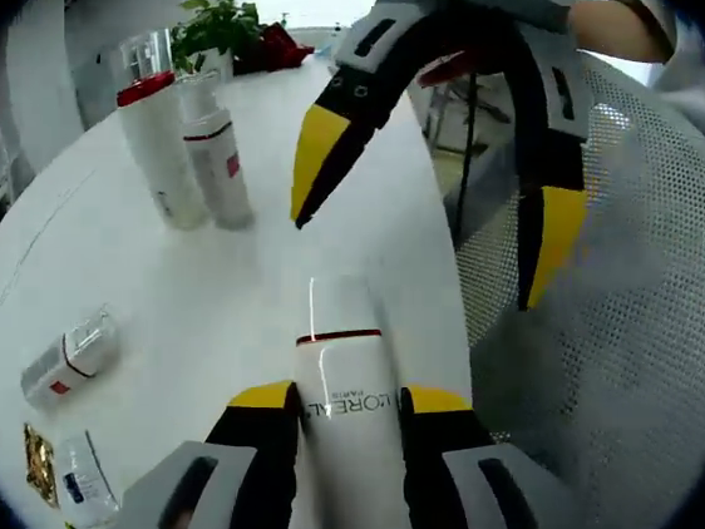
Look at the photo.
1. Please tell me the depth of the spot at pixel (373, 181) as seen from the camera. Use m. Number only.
0.250
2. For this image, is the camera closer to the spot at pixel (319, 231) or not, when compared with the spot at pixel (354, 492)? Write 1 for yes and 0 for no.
0
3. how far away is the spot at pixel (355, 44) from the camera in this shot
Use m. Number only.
0.084
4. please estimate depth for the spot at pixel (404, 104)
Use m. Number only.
0.438
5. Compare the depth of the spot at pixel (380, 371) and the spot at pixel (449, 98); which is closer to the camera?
spot at pixel (380, 371)
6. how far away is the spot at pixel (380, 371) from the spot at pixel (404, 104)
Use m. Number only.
0.491
